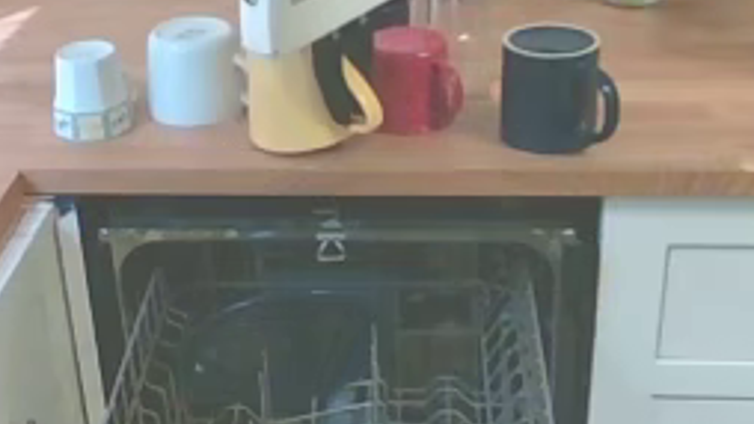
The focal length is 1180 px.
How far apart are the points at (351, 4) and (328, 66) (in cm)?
5.9
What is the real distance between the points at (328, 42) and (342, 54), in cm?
2.4
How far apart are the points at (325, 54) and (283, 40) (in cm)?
7.2
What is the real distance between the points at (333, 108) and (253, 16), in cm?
15.1
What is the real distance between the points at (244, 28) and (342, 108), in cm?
13.9
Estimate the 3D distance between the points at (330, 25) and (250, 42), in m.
0.084
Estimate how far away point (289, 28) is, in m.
0.950
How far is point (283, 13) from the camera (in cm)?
94.1
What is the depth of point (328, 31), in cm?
99.4
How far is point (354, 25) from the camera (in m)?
1.015
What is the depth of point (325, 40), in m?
0.995
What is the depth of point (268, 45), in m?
0.940
